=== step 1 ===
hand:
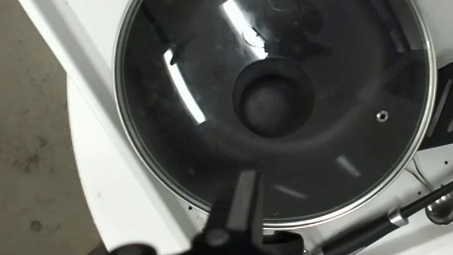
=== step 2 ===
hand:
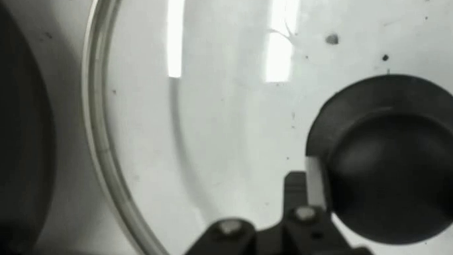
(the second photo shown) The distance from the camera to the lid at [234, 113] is 26.0 cm.
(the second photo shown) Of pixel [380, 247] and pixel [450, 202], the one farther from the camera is pixel [380, 247].
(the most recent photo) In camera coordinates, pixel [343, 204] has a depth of 14.8 cm.
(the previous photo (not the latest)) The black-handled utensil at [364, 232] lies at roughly 49.3 cm from the camera.
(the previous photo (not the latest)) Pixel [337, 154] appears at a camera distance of 44.0 cm.
